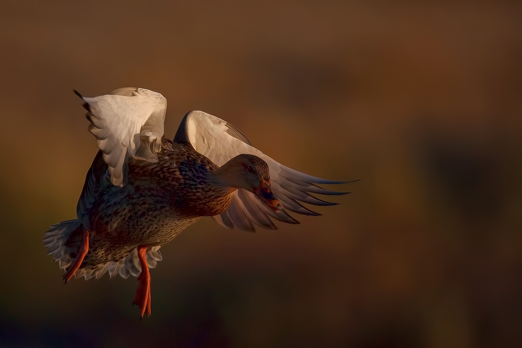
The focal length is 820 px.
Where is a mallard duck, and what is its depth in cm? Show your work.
Location: (166, 188)
Edges: (45, 234), (342, 182)
Size in the image = √((342 - 45)² + (234 - 182)²) = 302 px
Physical size ≈ 49.0 cm
Distance = focal length × physical size / size in the image = 820 × 49.0 / 302 = 133.0 cm
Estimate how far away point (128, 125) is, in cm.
124.5
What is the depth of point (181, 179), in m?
1.318
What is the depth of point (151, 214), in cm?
132.3
